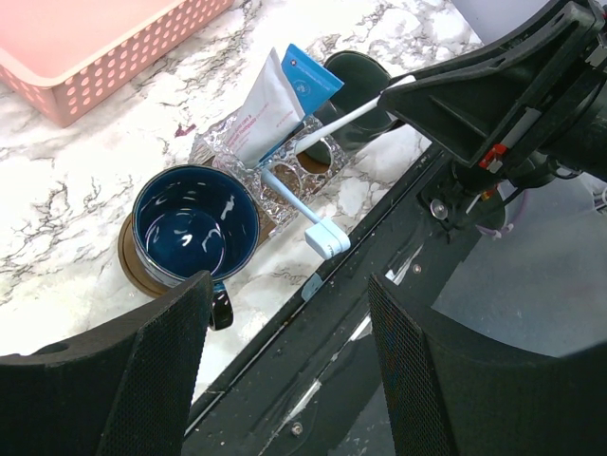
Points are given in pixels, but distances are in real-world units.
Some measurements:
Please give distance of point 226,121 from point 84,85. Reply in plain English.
Point 84,85 lies at a distance from point 226,121 of about 13.1 centimetres.

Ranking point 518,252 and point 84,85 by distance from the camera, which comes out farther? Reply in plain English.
For point 518,252 versus point 84,85, the deeper object is point 518,252.

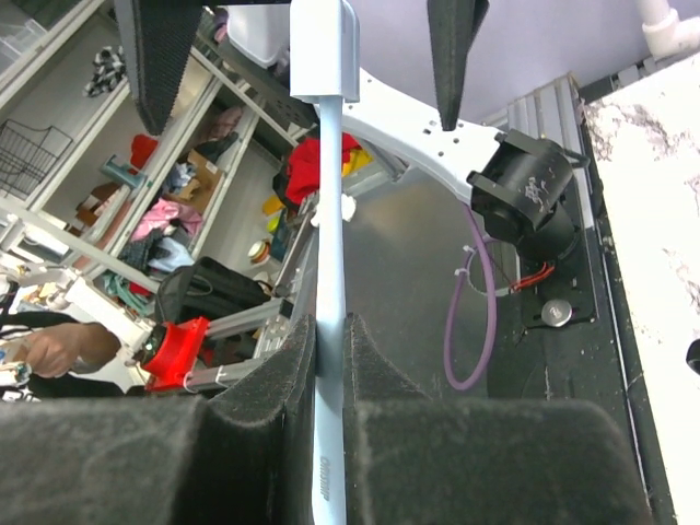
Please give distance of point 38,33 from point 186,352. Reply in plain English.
Point 186,352 lies at a distance from point 38,33 of about 202.5 centimetres.

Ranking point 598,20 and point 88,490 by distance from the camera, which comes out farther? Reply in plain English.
For point 598,20 versus point 88,490, the deeper object is point 598,20.

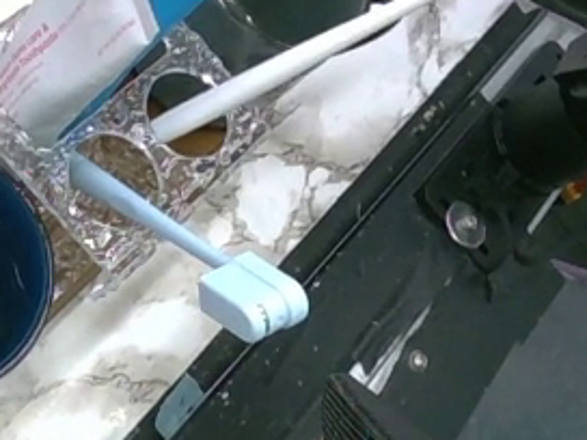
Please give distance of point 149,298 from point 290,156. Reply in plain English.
Point 290,156 lies at a distance from point 149,298 of about 12.8 centimetres.

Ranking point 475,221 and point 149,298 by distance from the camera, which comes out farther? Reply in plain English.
For point 475,221 versus point 149,298, the deeper object is point 475,221.

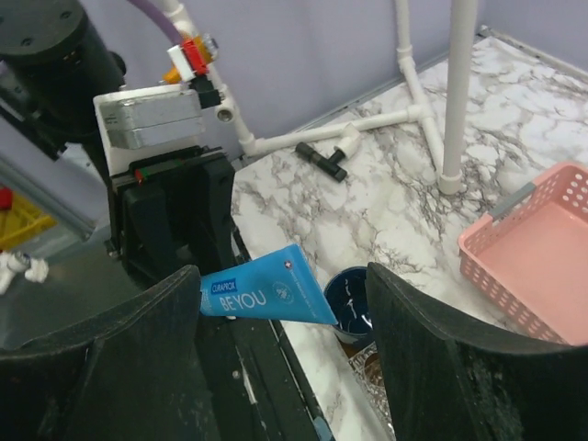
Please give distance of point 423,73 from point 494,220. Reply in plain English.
Point 494,220 lies at a distance from point 423,73 of about 45.8 centimetres.

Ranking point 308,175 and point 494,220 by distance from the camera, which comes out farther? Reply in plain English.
For point 308,175 versus point 494,220, the deeper object is point 308,175.

